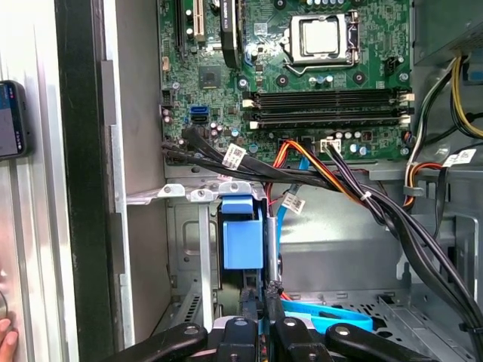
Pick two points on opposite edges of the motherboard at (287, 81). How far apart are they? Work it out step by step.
Real span ≈ 24.3 cm
Endpoints: (161, 81), (410, 81)
Span in the image = 410 - 161 = 249 px
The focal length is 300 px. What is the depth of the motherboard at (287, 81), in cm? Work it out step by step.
Depth = focal length · real span / span in the image = 300 · 24.3 / 249 = 29.3 cm
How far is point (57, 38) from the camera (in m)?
0.140
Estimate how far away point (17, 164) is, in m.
0.322
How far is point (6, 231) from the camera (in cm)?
32.6
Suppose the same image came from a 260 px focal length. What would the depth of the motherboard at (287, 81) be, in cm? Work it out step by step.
Depth = focal length · real span / span in the image = 260 · 24.3 / 249 = 25.4 cm
